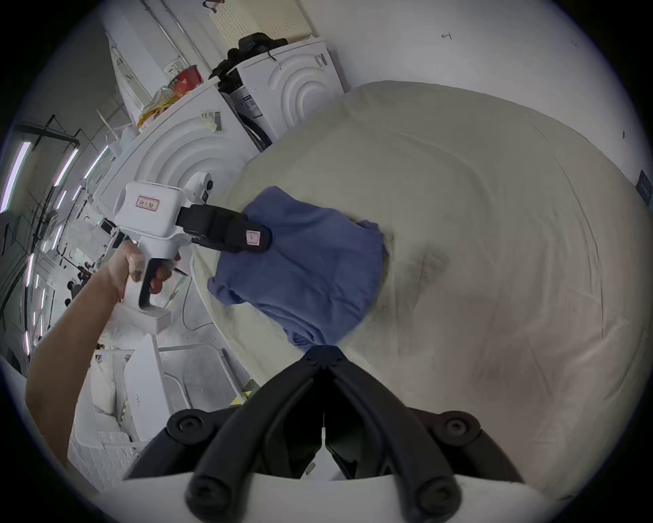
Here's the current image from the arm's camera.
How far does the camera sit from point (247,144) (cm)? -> 62.5 cm
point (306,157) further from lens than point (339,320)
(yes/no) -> yes
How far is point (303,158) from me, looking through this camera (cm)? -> 42.4 cm
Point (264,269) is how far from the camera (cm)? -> 23.7 cm
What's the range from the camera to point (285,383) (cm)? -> 6.3 cm
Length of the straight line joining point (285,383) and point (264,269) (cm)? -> 18.9 cm
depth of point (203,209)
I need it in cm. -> 19.3 cm
